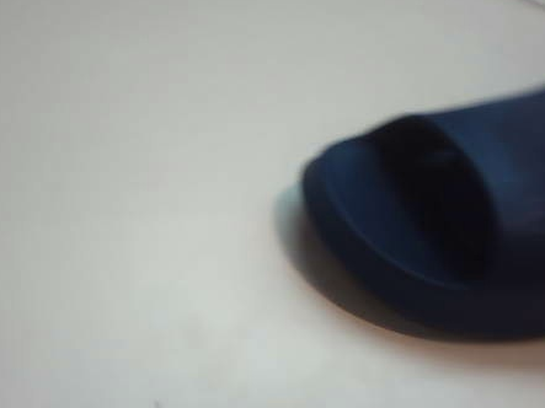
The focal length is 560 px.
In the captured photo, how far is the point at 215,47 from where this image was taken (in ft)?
1.200

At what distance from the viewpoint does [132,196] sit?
0.256 metres

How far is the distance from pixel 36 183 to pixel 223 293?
0.103m

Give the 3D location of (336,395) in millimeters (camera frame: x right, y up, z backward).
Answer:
(23, -68, -197)

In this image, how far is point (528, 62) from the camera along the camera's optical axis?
417 millimetres

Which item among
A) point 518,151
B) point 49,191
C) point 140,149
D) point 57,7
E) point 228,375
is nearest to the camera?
point 228,375

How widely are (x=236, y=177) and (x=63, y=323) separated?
0.110 meters

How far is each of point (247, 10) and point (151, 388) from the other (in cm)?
30.3

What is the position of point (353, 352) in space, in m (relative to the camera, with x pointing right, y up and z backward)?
(0.031, -0.057, -0.211)

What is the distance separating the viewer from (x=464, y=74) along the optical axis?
1.272 feet

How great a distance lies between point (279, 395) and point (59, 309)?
88mm

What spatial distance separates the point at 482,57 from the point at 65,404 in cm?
36.1

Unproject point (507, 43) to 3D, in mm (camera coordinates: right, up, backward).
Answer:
(177, 121, -435)

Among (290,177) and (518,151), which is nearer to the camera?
(518,151)

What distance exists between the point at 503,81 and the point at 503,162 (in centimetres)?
19.3

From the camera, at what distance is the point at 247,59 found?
36.1cm

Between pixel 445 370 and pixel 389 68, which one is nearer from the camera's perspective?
pixel 445 370

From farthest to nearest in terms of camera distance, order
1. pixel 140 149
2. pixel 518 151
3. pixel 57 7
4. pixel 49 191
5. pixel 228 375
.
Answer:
pixel 57 7, pixel 140 149, pixel 49 191, pixel 518 151, pixel 228 375

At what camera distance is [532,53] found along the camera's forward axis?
1.405 ft

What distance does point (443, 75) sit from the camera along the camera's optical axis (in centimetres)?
38.3

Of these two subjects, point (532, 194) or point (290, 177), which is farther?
point (290, 177)

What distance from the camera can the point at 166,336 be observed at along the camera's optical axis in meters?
0.205

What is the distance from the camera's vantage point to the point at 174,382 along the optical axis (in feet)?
0.630
